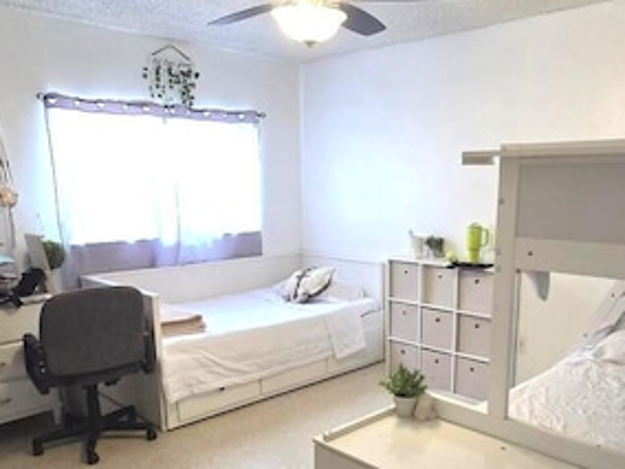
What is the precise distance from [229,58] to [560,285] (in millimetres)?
2998

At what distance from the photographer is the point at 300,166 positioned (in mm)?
5134

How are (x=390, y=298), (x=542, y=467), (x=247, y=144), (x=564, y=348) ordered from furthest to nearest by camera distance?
(x=247, y=144) → (x=390, y=298) → (x=564, y=348) → (x=542, y=467)

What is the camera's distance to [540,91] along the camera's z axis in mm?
3522

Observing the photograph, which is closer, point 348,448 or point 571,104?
point 348,448

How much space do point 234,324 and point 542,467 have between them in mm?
2568

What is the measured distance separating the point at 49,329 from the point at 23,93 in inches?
67.0

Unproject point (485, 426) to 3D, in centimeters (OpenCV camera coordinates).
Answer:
(52, 58, 156)

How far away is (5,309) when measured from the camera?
3132 mm

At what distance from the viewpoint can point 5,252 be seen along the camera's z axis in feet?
12.0

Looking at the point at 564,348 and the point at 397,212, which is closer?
the point at 564,348

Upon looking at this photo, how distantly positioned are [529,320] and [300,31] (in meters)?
2.31

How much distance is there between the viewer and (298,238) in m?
5.16

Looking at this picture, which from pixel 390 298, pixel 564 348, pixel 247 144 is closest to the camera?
pixel 564 348

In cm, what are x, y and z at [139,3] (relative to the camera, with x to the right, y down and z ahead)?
(-95, -127, 351)

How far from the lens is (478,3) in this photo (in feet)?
10.9

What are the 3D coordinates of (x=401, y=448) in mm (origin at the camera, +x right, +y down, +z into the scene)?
(264, 626, 1524)

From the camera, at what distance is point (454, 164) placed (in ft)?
13.1

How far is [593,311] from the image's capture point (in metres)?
3.21

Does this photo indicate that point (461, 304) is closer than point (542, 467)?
No

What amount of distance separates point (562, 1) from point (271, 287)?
299cm

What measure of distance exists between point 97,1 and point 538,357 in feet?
11.2

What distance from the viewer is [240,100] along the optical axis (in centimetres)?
470
